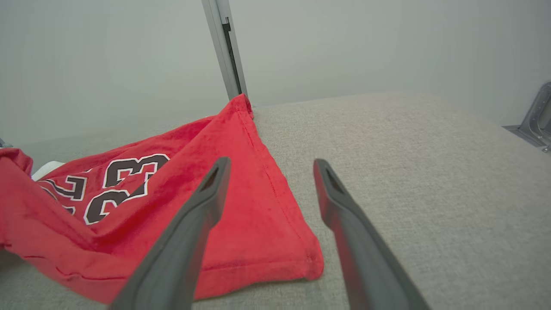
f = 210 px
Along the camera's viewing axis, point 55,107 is 69.2 centimetres out.
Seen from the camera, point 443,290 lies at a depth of 12.9 centimetres.
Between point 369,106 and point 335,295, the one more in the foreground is point 335,295.
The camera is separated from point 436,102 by 32.7 centimetres.
